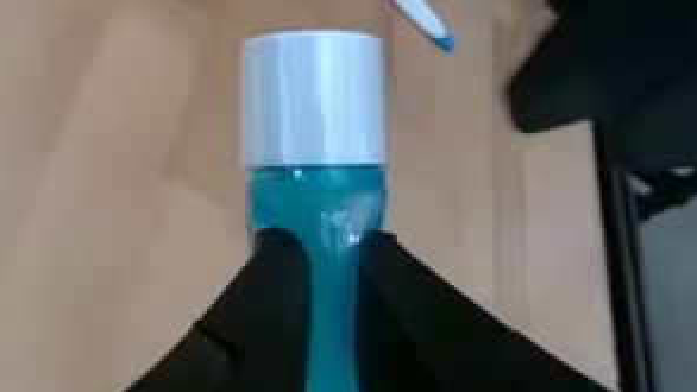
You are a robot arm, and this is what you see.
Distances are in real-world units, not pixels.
Input: I'm wondering how far point column 13, row 131 is from point column 13, row 157. No need to be exact.
Output: 0.01 meters.
Input: I'm wondering how far point column 229, row 367 is from point column 431, row 96.
a. 0.41 meters b. 0.19 meters
Output: a
Input: I'm wondering how far point column 165, row 388 is from point column 469, row 317. No need to be exact.
Output: 0.03 meters.
Input: Please report the distance between the lens and point column 13, row 131.
a. 0.50 meters b. 0.29 meters
Output: b
Input: Relative to point column 165, row 388, how far back does point column 13, row 157 sit?
a. 0.13 meters b. 0.22 meters
Output: b
